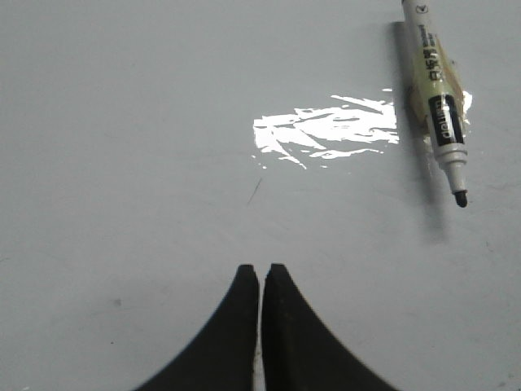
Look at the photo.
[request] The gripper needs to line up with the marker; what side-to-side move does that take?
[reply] 94 mm right
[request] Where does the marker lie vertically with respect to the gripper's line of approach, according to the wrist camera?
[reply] 33 mm up
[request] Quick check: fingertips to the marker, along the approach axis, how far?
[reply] 112 mm
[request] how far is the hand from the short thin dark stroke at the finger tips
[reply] 103 mm
